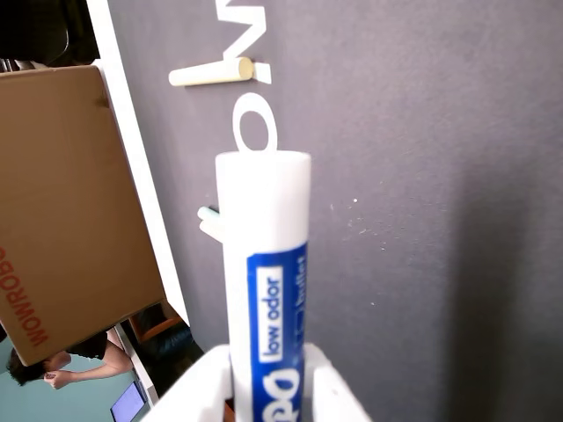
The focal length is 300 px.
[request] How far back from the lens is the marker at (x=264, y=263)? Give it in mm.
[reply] 66mm
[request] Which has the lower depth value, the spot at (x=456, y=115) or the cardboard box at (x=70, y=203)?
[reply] the spot at (x=456, y=115)
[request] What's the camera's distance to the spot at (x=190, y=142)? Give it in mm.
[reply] 226mm
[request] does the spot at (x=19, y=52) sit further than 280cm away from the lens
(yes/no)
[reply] no
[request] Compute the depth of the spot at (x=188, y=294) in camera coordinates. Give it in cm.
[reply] 35.9cm
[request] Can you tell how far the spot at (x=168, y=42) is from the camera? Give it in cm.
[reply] 20.2cm
